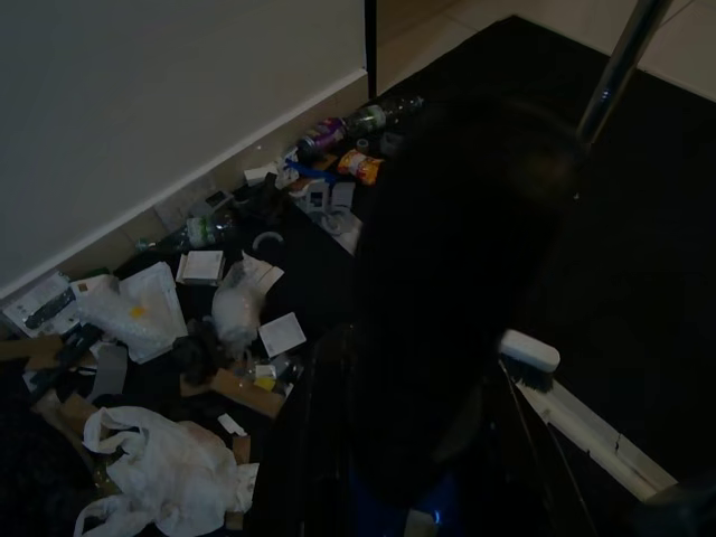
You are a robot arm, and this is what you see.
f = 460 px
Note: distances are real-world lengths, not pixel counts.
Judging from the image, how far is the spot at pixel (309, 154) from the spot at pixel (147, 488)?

24.7in

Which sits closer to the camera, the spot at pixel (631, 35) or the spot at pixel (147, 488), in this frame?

the spot at pixel (631, 35)

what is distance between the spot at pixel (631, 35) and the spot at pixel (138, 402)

29.1in

